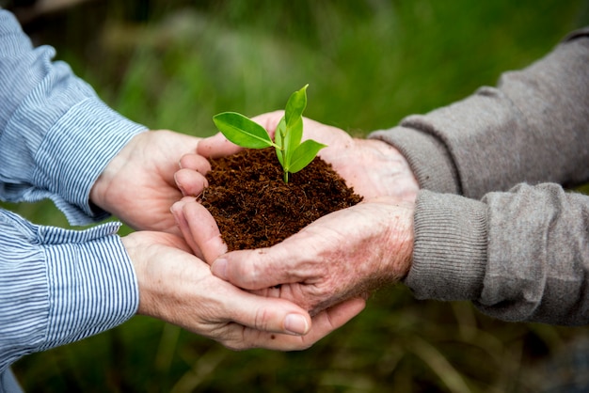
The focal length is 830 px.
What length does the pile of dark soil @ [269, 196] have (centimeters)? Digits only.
12.0
